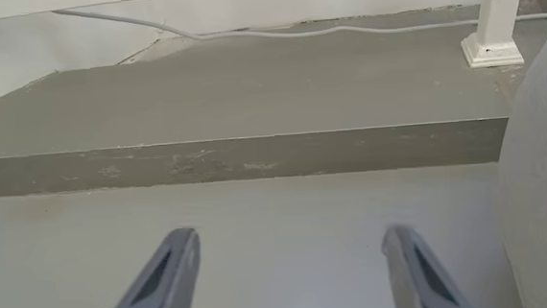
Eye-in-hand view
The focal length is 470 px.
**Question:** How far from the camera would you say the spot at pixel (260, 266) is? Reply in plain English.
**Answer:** From where the picture was taken, the spot at pixel (260, 266) is about 55.1 cm away.

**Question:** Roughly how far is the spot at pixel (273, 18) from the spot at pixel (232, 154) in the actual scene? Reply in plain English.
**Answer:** Straight-line distance, the spot at pixel (273, 18) to the spot at pixel (232, 154): 32.9 cm.

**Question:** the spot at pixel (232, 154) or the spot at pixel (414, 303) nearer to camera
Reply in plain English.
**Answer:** Measured from the camera, the closer of the spot at pixel (232, 154) and the spot at pixel (414, 303) is the spot at pixel (414, 303).

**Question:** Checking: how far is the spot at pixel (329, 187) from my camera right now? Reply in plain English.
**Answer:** The camera sees the spot at pixel (329, 187) at a depth of 63.0 cm.

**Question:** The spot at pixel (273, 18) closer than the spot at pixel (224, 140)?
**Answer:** No.

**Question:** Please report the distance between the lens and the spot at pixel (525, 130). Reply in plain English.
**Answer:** The depth of the spot at pixel (525, 130) is 36.4 cm.

